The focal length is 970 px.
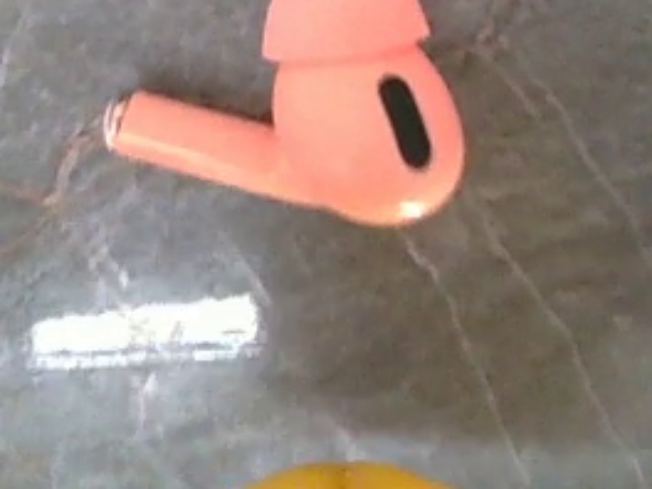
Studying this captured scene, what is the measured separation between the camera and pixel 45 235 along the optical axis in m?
0.10

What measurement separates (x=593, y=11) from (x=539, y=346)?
0.03 metres

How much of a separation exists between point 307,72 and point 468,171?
1.9 cm

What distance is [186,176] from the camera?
95mm

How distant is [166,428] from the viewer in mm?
110

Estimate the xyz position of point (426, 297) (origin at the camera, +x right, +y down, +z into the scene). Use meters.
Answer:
(0.010, 0.005, 0.097)

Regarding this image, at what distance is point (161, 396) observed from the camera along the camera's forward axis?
4.26 inches

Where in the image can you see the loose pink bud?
(342,122)

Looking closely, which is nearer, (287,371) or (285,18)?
(285,18)

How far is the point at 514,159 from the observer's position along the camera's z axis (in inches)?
3.48

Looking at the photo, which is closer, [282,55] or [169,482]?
[282,55]

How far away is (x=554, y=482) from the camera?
10.5 cm

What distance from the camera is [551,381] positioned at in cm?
9.9

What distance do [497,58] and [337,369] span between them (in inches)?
1.47

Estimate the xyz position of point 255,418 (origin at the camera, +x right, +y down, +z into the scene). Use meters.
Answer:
(-0.008, 0.019, 0.107)

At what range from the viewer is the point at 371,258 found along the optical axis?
0.315 ft

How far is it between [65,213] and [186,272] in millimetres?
14
